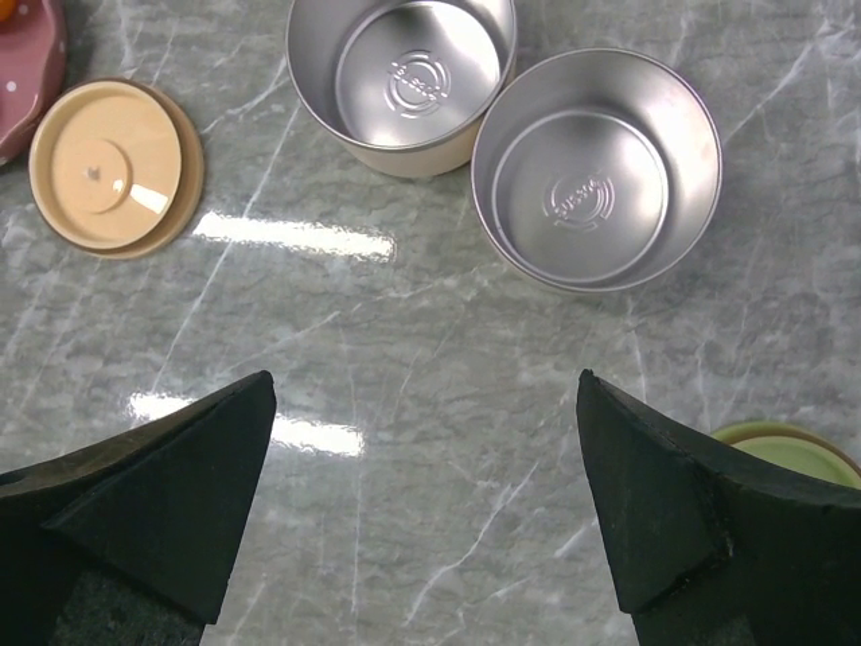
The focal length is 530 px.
Give me the range from the camera to the pink dotted plate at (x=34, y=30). I need it in centimetres. Digits only.
=> 33.8
What is the depth value of the orange round lid at (x=105, y=154)? I need it in centimetres. Digits only.
=> 33.4
how far left or right do the fingers have to go to be in line with the orange round lid at (x=105, y=154)
I need it in centimetres. Digits only. Count right as positive.
=> -21.0
Would you say the pink dotted plate is left or right of the gripper?
=> left
